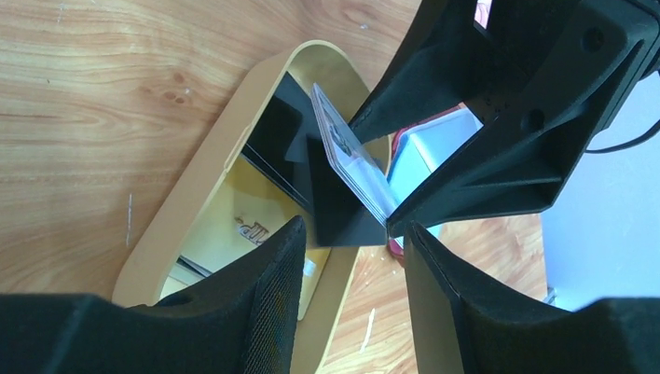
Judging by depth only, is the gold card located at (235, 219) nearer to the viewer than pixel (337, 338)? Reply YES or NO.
YES

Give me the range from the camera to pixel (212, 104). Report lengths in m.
~0.217 meters

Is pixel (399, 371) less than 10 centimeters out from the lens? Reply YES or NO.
NO

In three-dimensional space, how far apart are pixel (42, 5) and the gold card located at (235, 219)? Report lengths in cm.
~11.6 centimeters

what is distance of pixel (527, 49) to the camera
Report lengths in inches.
~6.7 inches

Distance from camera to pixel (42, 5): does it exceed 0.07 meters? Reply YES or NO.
YES

